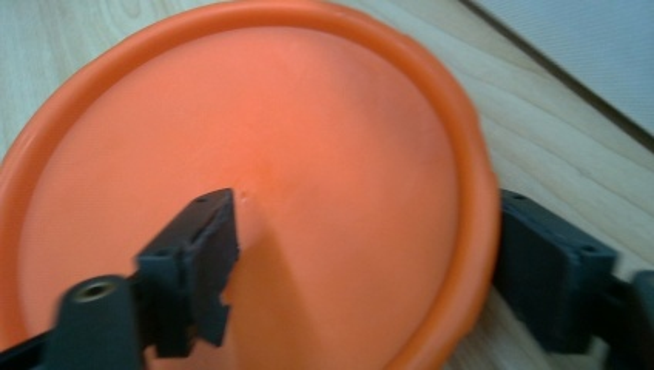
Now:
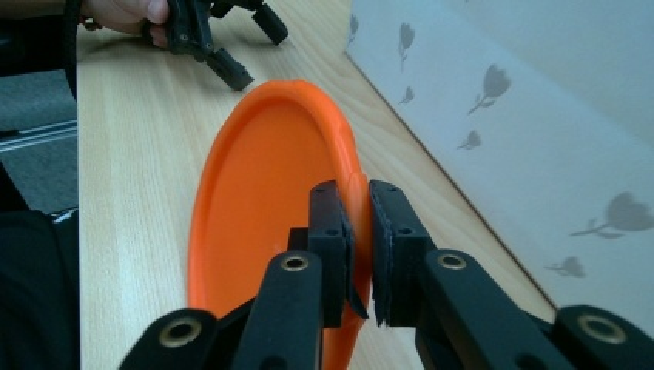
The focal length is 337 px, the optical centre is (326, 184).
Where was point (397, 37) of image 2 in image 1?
out of view
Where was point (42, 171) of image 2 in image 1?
hidden
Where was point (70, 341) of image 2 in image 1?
out of view
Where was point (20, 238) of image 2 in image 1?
out of view
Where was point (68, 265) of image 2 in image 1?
out of view
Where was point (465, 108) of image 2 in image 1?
out of view
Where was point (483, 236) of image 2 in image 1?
[565, 103]
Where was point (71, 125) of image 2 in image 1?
hidden
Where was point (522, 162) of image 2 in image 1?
out of view
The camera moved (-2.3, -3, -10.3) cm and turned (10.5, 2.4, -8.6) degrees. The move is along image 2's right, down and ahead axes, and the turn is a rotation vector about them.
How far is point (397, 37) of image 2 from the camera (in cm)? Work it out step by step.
Match in image 1: out of view, so can't triangulate
Depth by eye: about 27.3 cm
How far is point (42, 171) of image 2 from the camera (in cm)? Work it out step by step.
Match in image 1: hidden, so can't triangulate
Depth by eye: about 103.1 cm
